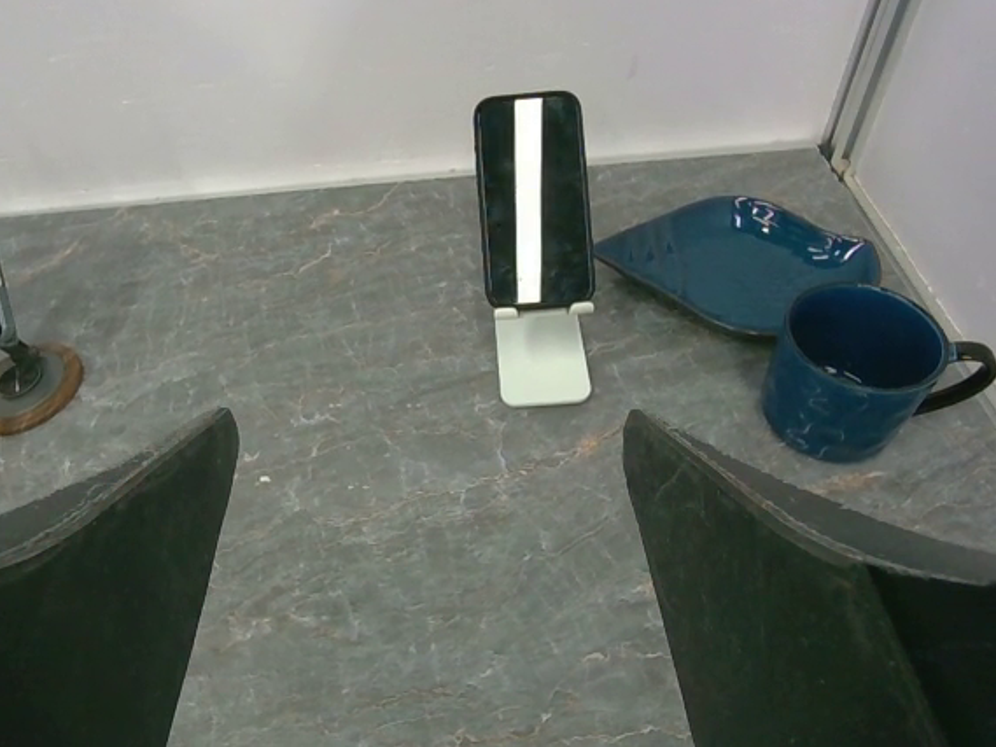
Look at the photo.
Query: To make the black phone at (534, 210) bump the blue mug by a sideways shove, should the shove go rightward or leftward, as the camera sees it?
Result: rightward
Query: In a mirrored, selfie-style preview of this shot, which way from the black phone is the blue mug: right or left?
Result: left
